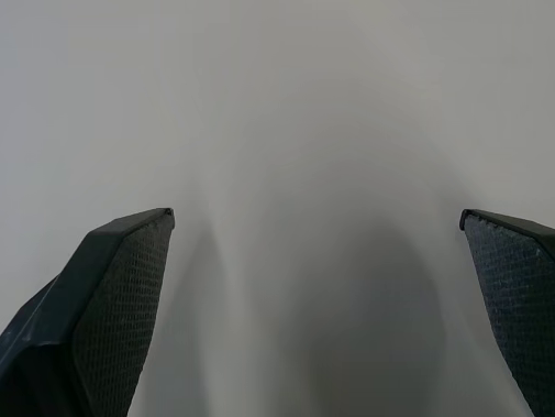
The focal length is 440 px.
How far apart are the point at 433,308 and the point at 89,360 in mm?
78

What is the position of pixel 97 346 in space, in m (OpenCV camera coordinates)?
(-0.026, 0.020, 0.063)

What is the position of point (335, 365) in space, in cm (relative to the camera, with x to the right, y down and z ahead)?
(1.4, 3.7, 10.2)

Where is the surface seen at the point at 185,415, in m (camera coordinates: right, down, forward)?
(-0.021, 0.046, 0.099)

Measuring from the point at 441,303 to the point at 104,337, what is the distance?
7.7 cm

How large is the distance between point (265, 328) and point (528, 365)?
0.058 m

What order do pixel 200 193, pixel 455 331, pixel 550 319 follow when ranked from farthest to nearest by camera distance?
pixel 200 193, pixel 455 331, pixel 550 319

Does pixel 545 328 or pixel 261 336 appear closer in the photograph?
pixel 545 328

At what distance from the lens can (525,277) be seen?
75mm

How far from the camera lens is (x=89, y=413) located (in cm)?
6.3

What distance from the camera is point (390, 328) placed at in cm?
10.5

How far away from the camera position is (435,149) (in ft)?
0.451

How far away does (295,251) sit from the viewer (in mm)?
122

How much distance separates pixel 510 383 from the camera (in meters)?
0.090

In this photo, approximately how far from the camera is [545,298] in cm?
6.9

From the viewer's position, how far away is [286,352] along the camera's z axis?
0.346ft

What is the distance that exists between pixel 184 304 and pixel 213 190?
38mm

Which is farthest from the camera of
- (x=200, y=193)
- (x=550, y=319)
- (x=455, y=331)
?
(x=200, y=193)

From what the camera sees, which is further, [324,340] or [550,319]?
[324,340]

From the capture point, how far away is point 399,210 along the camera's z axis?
12.4cm

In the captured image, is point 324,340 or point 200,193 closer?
point 324,340

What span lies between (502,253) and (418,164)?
0.056 m

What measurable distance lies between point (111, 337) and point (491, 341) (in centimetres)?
7.9
